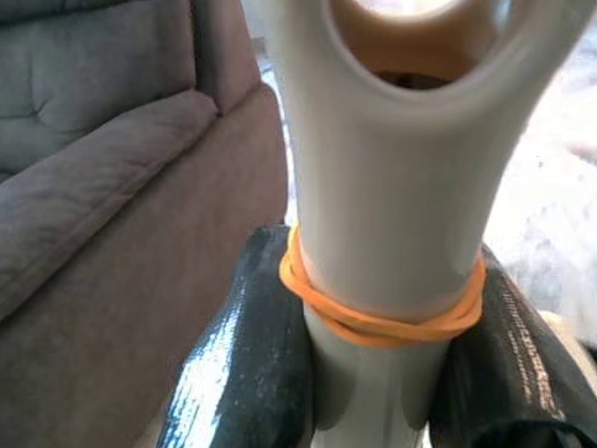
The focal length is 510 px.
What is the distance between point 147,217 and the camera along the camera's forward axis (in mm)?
850

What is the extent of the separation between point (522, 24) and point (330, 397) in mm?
55

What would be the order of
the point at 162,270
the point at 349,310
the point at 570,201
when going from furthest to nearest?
the point at 570,201 > the point at 162,270 > the point at 349,310

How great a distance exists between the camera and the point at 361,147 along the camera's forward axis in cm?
6.5

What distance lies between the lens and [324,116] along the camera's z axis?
0.210 ft

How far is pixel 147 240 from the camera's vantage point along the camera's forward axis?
2.801ft

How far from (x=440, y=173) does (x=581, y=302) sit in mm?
1069

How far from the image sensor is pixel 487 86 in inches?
2.49

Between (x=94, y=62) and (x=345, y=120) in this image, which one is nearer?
(x=345, y=120)

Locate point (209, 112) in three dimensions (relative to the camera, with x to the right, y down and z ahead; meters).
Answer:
(-0.169, -0.214, 0.967)

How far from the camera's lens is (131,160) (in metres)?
0.833

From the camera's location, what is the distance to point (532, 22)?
5.8 centimetres

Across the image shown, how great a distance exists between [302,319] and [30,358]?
2.328 ft

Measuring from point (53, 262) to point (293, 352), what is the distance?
2.341ft

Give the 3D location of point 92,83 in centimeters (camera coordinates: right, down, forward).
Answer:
(-37.0, -25.3, 92.2)

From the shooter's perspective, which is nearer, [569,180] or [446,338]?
[446,338]

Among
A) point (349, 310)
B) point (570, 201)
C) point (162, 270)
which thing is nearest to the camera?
point (349, 310)

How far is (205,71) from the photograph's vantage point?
988 mm

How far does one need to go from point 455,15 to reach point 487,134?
0.054 feet

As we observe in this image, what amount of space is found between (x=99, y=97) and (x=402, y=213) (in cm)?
96.1

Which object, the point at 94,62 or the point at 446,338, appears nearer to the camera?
the point at 446,338

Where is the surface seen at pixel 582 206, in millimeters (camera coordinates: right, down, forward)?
(702, -44, 1199)

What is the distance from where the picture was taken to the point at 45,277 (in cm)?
68.3
